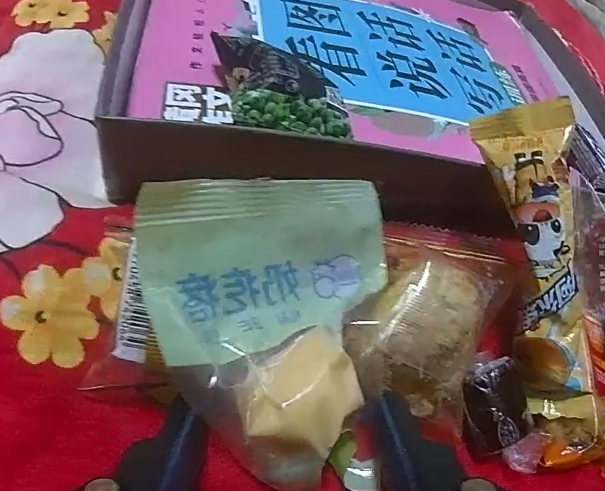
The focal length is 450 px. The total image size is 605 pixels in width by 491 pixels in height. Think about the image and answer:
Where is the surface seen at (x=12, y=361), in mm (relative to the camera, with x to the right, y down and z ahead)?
(-77, 29, 97)

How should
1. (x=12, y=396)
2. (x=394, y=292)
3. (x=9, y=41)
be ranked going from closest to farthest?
(x=12, y=396) < (x=394, y=292) < (x=9, y=41)

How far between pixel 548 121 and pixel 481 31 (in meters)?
0.218

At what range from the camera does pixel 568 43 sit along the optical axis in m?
0.374

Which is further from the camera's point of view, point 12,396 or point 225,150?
point 225,150

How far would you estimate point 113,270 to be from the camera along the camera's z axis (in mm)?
118

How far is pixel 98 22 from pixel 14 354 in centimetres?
16.3

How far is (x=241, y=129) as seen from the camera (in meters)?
0.127

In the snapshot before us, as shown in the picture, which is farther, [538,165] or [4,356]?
[538,165]

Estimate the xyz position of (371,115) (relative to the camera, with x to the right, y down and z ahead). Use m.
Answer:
(0.032, -0.060, 0.198)

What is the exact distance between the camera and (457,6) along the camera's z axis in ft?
1.026

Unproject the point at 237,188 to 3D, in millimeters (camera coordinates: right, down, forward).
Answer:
(-16, -14, 109)

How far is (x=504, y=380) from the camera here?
139 mm

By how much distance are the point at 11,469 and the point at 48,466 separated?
0.011 m

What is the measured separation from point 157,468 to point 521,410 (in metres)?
0.122

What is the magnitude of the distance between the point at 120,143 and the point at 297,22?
150mm

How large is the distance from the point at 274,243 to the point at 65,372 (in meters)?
0.066

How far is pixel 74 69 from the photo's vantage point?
0.165 metres

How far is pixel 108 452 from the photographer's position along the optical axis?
0.327 feet

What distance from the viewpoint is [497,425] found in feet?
0.439

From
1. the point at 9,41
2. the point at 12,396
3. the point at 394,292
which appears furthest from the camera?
the point at 9,41

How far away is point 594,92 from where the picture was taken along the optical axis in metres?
0.266
